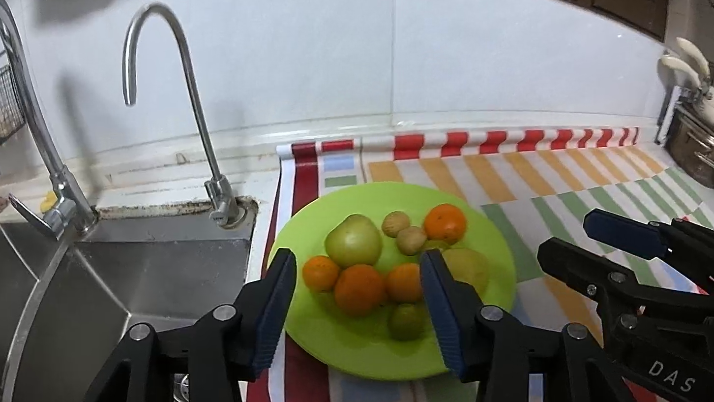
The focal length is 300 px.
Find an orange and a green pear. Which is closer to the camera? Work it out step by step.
Orange: pixel (360, 290), depth ≈ 21.1 cm
Green pear: pixel (354, 240), depth ≈ 24.4 cm
Comparison: 21.1 < 24.4
Closer to the camera: orange
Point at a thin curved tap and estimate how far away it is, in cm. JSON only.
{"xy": [226, 214], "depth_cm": 31.9}
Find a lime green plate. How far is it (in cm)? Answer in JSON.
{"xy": [354, 345], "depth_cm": 19.6}
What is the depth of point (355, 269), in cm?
22.4
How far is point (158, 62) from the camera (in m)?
0.315
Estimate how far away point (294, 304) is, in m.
0.222
